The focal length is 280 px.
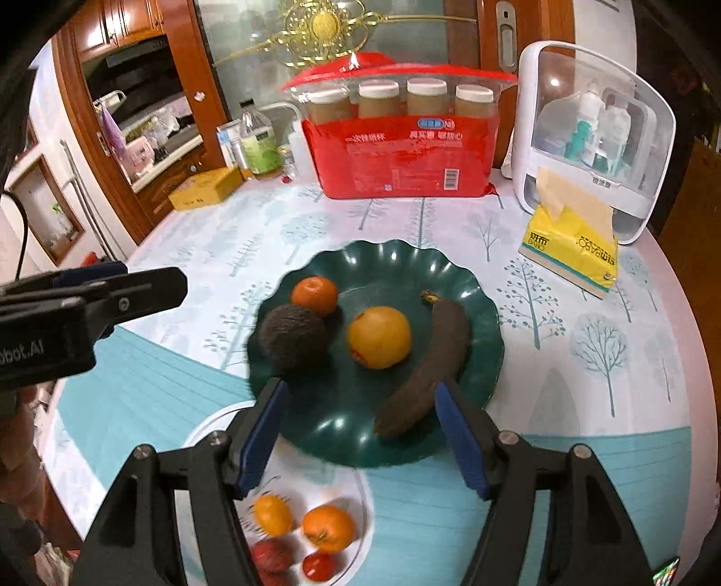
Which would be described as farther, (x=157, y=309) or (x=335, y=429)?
(x=335, y=429)

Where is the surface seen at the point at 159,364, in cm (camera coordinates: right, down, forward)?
(-26.4, 7.1, 28.4)

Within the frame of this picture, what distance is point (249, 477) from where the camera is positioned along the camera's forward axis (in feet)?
0.224

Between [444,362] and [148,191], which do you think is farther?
[148,191]

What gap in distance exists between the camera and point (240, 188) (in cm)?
55.3

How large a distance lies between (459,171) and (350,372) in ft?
1.091

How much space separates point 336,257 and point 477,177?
10.35 inches

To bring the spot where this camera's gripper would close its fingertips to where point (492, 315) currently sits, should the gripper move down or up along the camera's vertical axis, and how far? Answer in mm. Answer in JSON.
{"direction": "up", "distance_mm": 31}

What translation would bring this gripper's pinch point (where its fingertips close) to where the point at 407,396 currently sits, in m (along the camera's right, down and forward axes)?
(0.033, 0.028, 0.070)

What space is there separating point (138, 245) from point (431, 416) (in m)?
1.504

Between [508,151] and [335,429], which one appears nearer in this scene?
[335,429]

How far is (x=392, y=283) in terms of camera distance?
30.3cm

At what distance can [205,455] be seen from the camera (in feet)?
0.219

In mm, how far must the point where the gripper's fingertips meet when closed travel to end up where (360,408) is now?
107

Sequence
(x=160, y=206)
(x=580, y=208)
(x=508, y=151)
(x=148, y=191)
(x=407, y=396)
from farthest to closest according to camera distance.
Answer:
(x=160, y=206) → (x=148, y=191) → (x=508, y=151) → (x=580, y=208) → (x=407, y=396)

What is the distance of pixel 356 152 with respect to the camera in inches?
13.83

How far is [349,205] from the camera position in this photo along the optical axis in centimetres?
42.5

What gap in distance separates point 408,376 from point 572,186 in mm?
325

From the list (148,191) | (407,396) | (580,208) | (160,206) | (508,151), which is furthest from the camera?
(160,206)

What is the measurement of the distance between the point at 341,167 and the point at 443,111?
0.174 metres

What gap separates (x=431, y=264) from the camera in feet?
0.964

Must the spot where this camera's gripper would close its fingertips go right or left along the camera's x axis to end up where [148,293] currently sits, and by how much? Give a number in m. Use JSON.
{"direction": "left", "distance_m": 0.090}

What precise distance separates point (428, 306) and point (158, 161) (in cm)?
163.1

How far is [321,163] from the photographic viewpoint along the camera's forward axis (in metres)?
0.382

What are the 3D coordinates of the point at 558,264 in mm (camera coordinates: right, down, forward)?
(246, -57, 277)

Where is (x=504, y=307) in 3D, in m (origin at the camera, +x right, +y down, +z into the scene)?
(0.156, -0.003, 0.271)

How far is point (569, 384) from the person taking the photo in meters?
0.206
